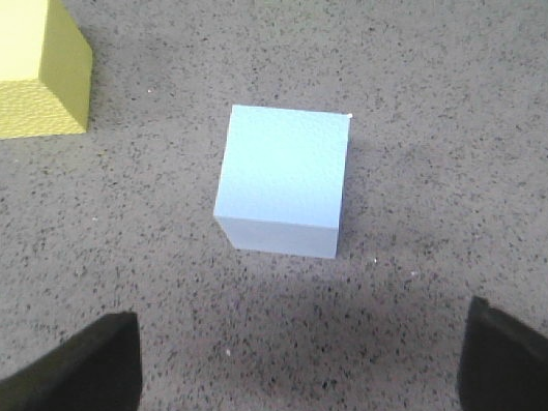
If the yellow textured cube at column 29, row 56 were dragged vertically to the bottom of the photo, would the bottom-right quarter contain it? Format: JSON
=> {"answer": "no"}
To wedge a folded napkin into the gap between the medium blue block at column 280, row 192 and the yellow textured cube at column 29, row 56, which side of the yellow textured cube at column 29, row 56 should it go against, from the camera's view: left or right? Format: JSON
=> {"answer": "right"}
